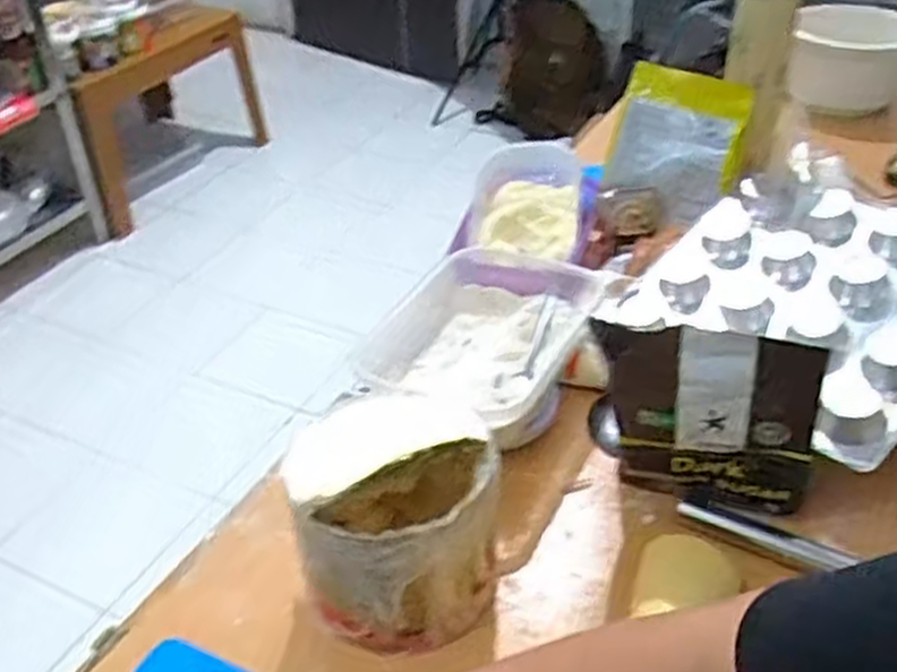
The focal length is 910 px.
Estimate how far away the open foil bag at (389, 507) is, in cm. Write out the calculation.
Endpoints: (389, 393), (389, 651)
Actual size ~ 19.8 cm
Apparent size = 651 - 393 = 258 px
Distance from the camera = focal length * actual size / apparent size = 910 * 19.8 / 258 = 69.8 cm
